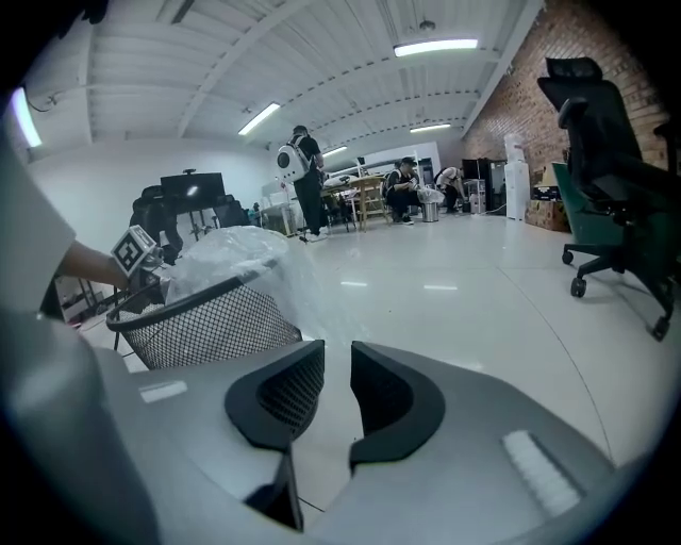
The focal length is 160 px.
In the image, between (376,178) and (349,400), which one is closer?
(349,400)

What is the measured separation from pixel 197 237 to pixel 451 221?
4368 millimetres

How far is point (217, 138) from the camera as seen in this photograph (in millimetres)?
2640

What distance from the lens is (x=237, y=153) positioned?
318.6 cm

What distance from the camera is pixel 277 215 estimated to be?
12.926 feet

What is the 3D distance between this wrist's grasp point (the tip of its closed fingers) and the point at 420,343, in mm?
313

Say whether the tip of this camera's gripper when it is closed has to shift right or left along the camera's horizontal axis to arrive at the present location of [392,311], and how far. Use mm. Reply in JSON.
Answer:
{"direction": "right", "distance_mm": 165}

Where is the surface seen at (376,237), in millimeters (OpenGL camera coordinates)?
(379, 301, -1617)

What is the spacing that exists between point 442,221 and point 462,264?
1784mm

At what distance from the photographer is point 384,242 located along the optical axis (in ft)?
4.479

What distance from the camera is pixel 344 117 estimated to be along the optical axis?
3358 millimetres

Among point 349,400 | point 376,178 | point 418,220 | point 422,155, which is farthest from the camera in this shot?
point 422,155

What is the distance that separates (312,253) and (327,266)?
0.487 m

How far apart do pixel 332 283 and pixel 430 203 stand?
89.07 inches

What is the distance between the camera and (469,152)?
3401 millimetres

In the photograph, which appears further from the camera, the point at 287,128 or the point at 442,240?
the point at 287,128

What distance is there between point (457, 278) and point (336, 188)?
2304 millimetres

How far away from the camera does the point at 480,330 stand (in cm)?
29.9

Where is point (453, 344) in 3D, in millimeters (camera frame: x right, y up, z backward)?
(253, -171, -291)

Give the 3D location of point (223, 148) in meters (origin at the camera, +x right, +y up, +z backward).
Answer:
(-2.787, 2.867, -2.841)

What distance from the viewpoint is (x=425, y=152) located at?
14.532 feet

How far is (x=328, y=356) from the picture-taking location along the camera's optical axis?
34.3 centimetres

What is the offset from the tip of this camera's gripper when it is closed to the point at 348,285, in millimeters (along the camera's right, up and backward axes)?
(46, -27, -573)

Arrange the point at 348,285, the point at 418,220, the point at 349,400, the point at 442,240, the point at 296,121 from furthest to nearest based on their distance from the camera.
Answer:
the point at 296,121 → the point at 418,220 → the point at 442,240 → the point at 348,285 → the point at 349,400

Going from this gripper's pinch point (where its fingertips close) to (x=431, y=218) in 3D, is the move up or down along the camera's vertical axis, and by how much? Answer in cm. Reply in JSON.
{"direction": "up", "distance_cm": 79.7}

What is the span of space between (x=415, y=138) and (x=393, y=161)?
1.148 m

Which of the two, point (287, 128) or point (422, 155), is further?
point (422, 155)
